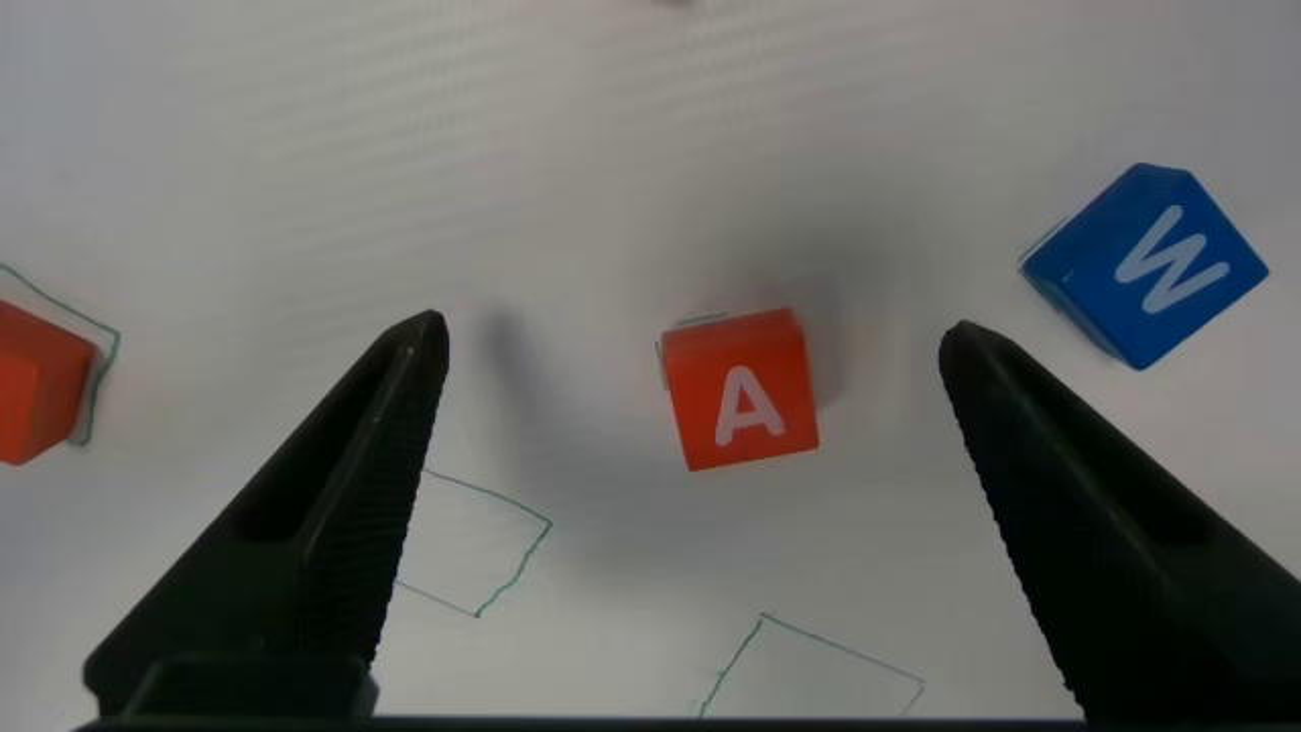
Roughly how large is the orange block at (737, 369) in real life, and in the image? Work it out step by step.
Real size ≈ 3.1 cm
Endpoints: (728, 321), (754, 459)
Size in pixels = √((754 - 728)² + (459 - 321)²) = 140 px
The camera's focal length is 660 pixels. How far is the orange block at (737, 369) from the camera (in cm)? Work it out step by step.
Depth = focal length × real size / size in pixels = 660 × 3.1 / 140 = 14.6 cm
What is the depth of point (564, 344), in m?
0.152
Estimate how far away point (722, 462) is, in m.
0.146
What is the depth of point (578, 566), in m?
0.176
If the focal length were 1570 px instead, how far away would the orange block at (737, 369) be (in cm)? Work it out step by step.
Depth = focal length × real size / size in pixels = 1570 × 3.1 / 140 = 34.8 cm
